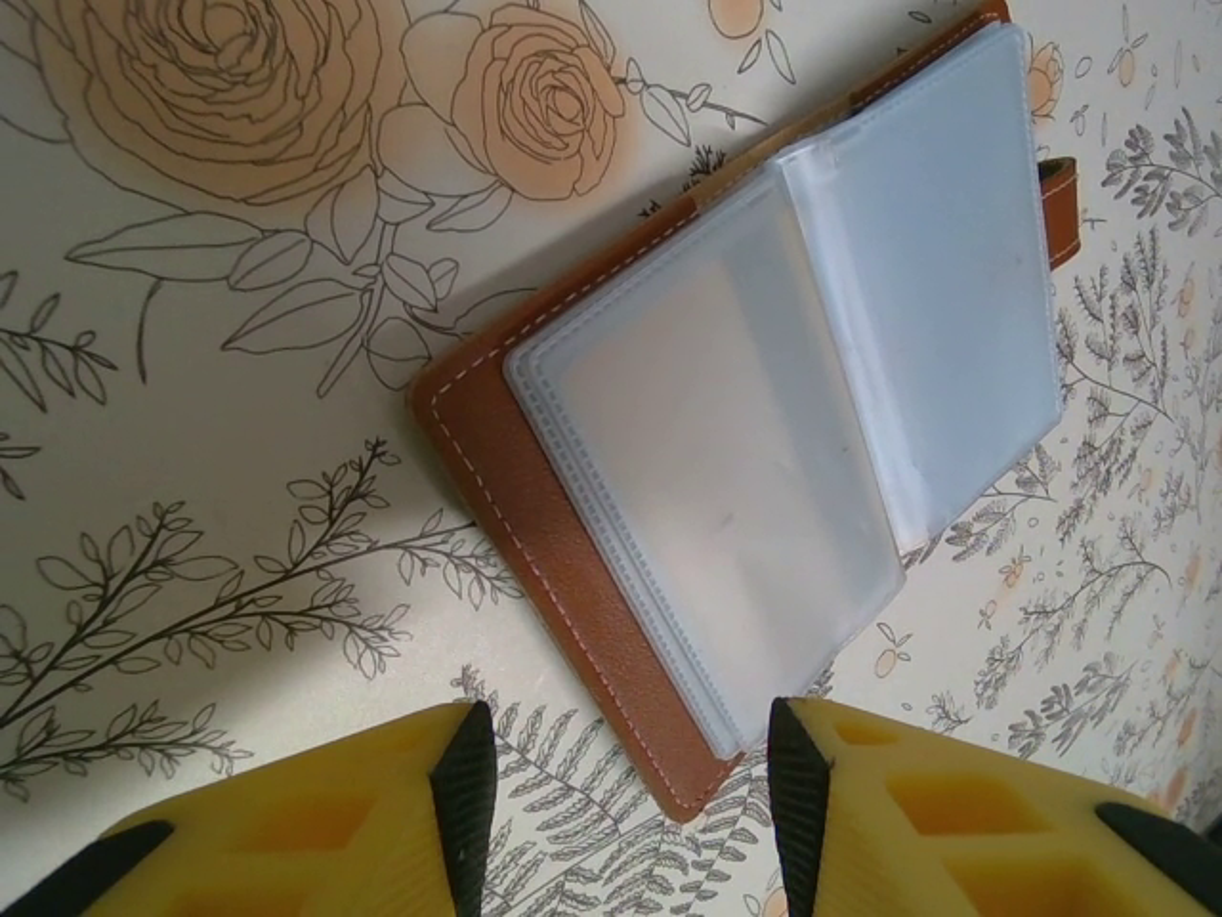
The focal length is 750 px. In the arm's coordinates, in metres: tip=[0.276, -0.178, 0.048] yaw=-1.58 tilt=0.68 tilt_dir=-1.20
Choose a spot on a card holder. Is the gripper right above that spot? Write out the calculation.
Card holder: pixel (501, 469)
Going straight down, the gripper lands at: (499, 634)
Error right in the image: about -0.002 m
Error up in the image: about 0.029 m
Image right, in the arm's axes = (cos(yaw), sin(yaw)) = (cos(-1.58), sin(-1.58)) = (-0.009, -1.000)
Image up, in the arm's axes = (-sin(yaw), cos(yaw)) = (1.000, -0.009)
Move = error right * image right + error up * image up = -0.002 * (-0.009, -1.000) + 0.029 * (1.000, -0.009) = (0.029, 0.002) m
Goal = tip + move = (0.276, -0.178) + (0.029, 0.002) = (0.305, -0.176) m
Distance to move = sqrt(0.029^2 + 0.002^2) = 0.029 m
Lined up (within 0.02 m)? 0.029 >= 0.02, so no
